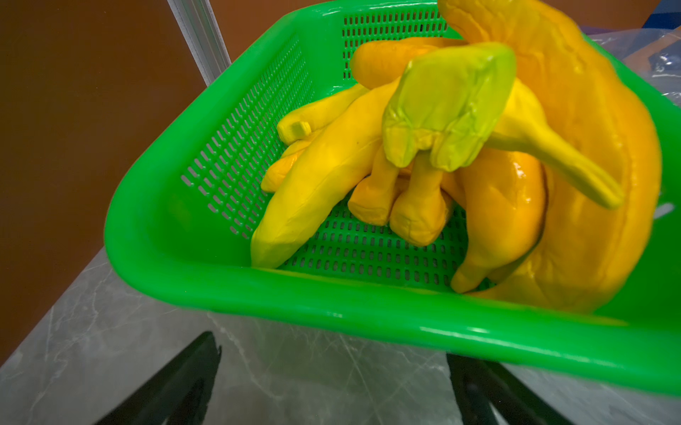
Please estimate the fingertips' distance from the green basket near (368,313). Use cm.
4 cm

